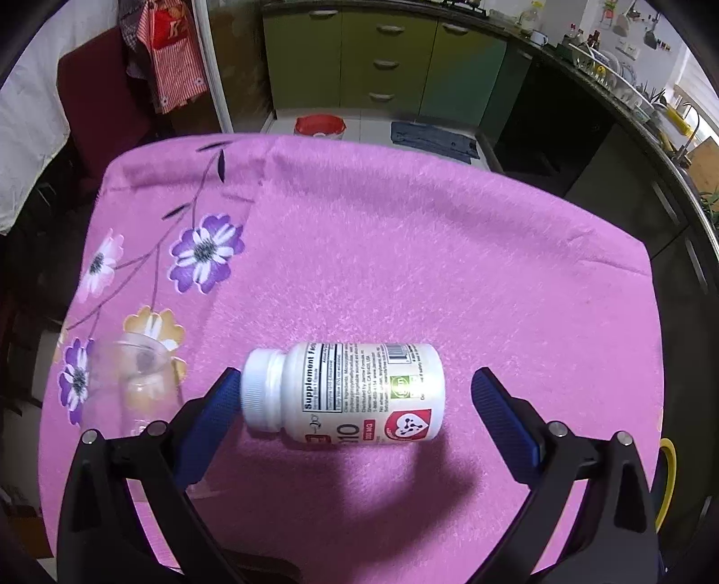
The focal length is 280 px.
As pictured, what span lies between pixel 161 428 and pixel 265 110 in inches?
66.48

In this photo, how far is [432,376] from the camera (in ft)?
0.338

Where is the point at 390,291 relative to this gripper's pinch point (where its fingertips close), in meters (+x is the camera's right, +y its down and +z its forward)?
(0.020, -0.037, 0.034)

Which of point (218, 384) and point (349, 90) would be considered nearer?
point (218, 384)

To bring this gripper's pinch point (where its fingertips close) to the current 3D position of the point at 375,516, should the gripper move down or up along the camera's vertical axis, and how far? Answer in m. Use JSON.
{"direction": "down", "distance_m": 0.083}

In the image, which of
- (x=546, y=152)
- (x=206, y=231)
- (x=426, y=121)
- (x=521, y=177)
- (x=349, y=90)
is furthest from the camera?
(x=426, y=121)

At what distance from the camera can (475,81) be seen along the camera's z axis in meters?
1.073

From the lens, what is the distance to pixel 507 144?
1.110m

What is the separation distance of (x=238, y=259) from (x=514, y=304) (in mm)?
185

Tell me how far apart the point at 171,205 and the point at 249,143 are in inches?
3.35

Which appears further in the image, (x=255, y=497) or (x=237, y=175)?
(x=237, y=175)

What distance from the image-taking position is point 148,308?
0.504 ft

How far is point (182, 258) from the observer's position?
0.559 ft

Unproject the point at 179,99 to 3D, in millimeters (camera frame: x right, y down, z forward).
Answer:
(-646, -714, 661)

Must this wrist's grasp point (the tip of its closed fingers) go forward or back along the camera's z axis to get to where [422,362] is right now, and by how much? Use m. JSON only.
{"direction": "back", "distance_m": 0.024}

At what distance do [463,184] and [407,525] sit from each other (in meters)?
0.227

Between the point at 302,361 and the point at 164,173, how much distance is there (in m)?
0.231

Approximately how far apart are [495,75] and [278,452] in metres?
1.754

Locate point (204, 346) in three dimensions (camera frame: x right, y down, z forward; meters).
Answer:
(-0.092, 0.031, 0.146)

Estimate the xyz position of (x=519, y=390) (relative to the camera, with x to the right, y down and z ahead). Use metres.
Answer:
(0.100, 0.059, 0.141)

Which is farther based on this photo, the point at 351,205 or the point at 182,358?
the point at 351,205

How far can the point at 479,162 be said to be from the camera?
1340 mm

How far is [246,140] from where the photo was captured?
19.3 centimetres

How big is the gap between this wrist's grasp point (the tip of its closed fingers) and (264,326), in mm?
60

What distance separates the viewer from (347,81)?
46.05 inches

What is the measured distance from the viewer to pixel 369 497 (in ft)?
0.383

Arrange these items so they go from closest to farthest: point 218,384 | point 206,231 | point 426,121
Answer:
point 218,384, point 206,231, point 426,121
